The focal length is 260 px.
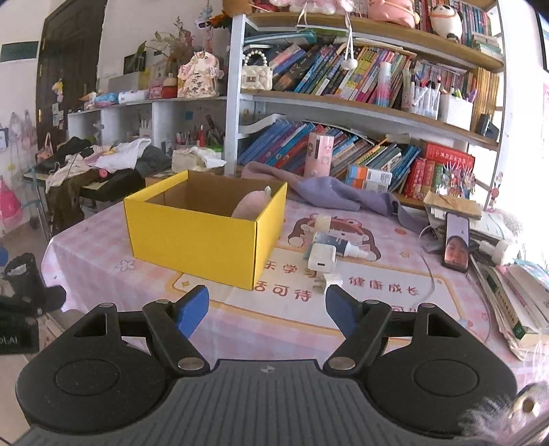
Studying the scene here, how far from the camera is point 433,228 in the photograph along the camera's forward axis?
636 mm

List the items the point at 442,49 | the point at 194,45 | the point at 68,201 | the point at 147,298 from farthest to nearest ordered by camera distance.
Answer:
1. the point at 194,45
2. the point at 68,201
3. the point at 442,49
4. the point at 147,298

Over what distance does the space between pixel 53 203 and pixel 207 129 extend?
2.530 ft

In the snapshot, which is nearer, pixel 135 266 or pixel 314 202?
pixel 135 266

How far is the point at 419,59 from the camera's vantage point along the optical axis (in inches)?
23.99

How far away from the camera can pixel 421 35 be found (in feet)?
1.669

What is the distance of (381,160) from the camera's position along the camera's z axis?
78.4cm

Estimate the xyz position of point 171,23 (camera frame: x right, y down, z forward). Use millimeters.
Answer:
(-489, -1061, 939)

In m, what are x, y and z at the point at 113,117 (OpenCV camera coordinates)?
(-0.822, -0.597, 1.110)

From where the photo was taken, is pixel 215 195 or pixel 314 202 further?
pixel 314 202

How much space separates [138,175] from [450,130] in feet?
3.567

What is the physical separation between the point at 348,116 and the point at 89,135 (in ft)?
4.852

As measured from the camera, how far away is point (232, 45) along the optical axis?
0.690m

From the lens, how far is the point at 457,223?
519mm

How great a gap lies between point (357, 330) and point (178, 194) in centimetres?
53.1

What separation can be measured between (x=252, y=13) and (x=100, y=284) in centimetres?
90.3

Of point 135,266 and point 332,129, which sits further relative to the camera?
point 332,129

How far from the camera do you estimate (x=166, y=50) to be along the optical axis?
3.321 feet

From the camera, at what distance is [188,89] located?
78.8cm

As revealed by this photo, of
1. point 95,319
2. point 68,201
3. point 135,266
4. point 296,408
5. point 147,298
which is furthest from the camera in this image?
point 68,201

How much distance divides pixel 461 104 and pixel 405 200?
38.6 centimetres

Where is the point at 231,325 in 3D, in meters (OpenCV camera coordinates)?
(-0.045, 0.128, 0.323)

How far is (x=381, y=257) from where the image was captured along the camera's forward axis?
1.654 ft
